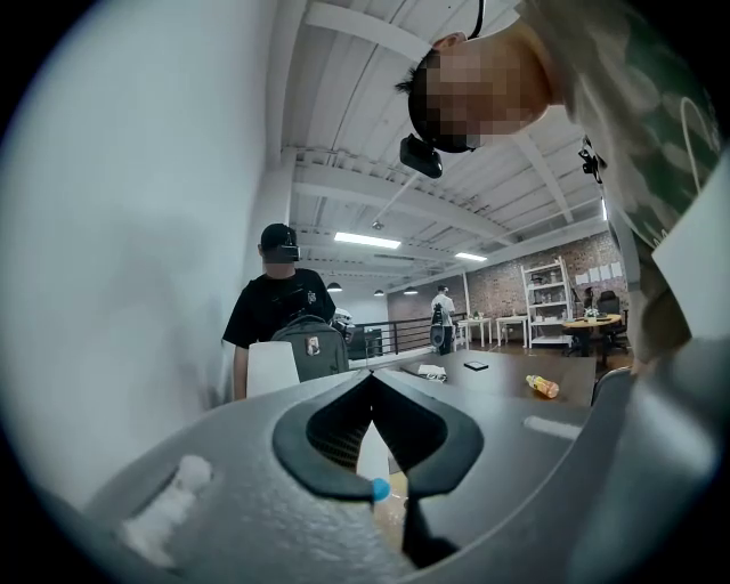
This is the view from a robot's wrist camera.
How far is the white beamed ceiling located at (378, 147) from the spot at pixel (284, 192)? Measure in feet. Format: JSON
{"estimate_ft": 4}
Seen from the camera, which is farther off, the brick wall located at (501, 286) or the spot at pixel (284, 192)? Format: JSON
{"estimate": "brick wall located at (501, 286)"}
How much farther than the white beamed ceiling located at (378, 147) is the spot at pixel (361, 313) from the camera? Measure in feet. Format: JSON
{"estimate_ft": 11}
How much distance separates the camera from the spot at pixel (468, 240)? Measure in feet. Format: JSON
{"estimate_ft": 14}
